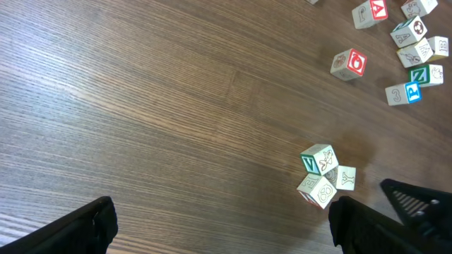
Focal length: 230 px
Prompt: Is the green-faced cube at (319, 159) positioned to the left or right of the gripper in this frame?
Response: right

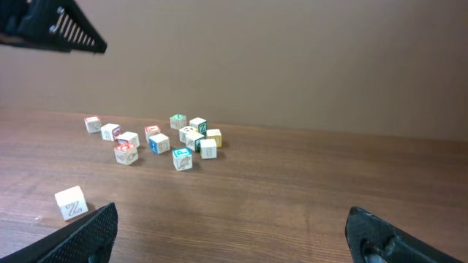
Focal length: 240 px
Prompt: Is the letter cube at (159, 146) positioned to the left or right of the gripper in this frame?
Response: left

